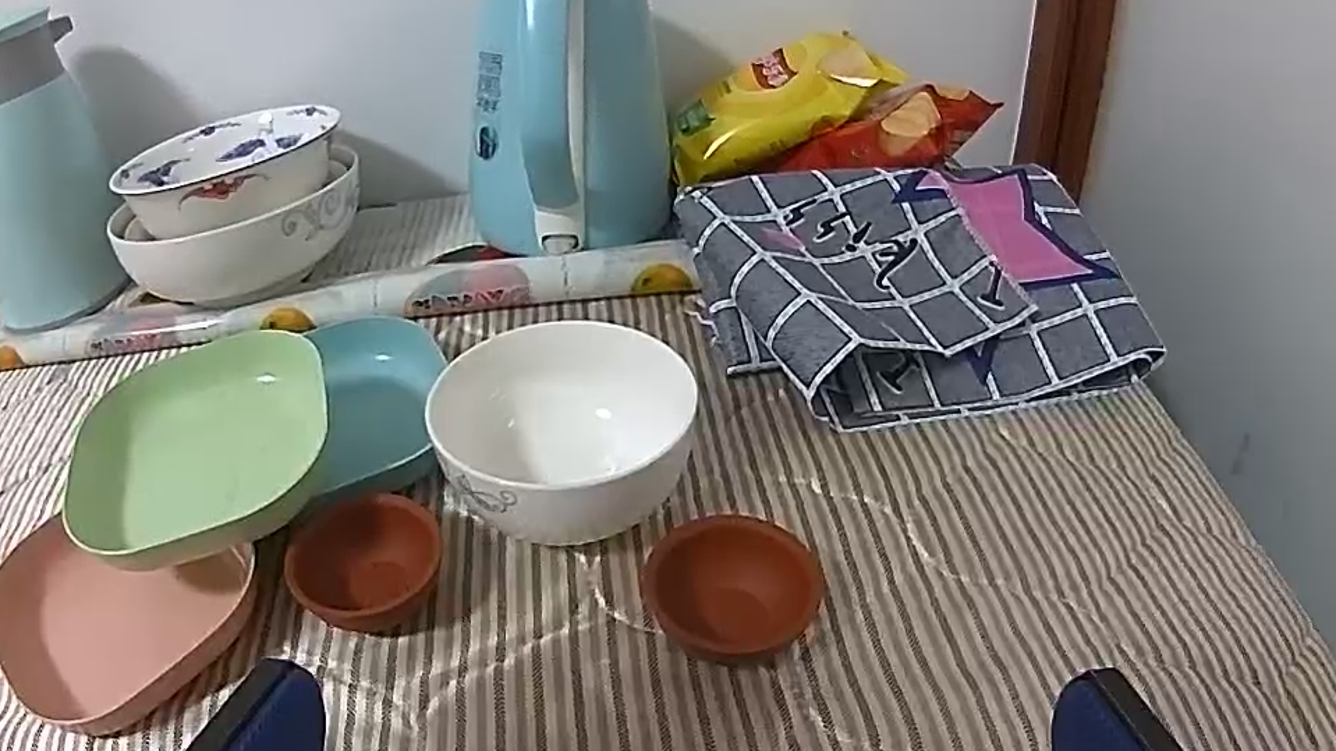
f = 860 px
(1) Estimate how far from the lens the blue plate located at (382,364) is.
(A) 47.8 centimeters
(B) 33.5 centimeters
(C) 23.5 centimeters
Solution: A
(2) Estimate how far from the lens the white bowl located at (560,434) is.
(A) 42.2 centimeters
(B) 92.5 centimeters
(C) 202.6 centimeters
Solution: A
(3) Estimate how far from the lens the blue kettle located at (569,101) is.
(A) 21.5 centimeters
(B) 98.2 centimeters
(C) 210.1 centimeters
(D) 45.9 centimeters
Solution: D
